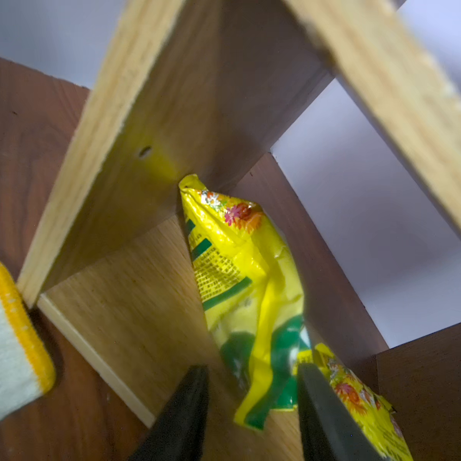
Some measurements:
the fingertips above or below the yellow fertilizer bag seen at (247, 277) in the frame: Below.
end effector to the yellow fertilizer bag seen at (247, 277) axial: 0.061 m.
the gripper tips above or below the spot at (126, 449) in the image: Above.
